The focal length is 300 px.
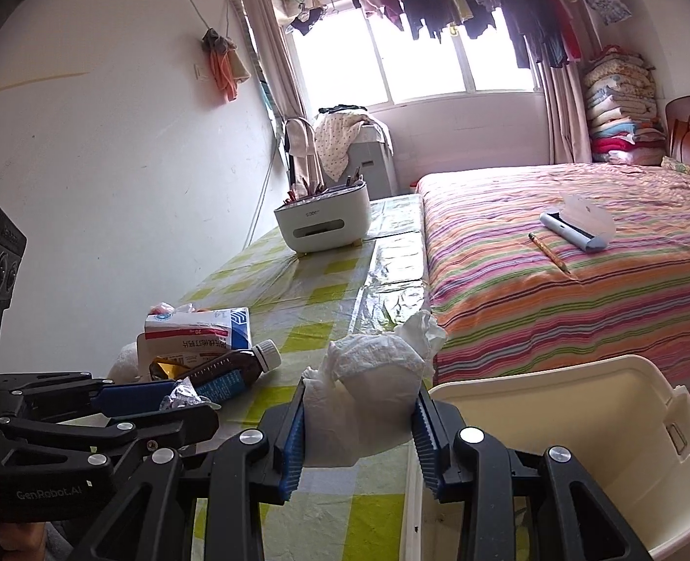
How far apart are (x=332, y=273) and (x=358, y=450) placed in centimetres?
43.9

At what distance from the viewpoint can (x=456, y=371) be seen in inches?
12.90

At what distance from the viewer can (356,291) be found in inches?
17.16

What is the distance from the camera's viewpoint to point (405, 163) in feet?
8.53

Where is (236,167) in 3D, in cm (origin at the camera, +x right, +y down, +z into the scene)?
(-51.4, -54.1, 130.0)

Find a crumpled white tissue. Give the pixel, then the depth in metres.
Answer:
(370, 391), 0.094 metres

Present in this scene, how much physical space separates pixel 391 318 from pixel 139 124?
1.03 m

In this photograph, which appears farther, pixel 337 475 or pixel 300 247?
pixel 300 247

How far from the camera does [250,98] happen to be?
1.43 meters

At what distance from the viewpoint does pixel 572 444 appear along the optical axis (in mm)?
179

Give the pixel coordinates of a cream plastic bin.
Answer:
(654, 441)

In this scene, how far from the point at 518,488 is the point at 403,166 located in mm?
2834

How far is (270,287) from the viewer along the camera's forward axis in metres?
0.55

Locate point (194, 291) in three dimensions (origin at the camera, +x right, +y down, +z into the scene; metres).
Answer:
(-0.369, 0.021, 0.673)

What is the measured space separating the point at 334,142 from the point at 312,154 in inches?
16.25

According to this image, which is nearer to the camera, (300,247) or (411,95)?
(300,247)

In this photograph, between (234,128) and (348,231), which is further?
(234,128)

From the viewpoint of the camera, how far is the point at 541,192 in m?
0.68

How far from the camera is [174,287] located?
87.8 centimetres
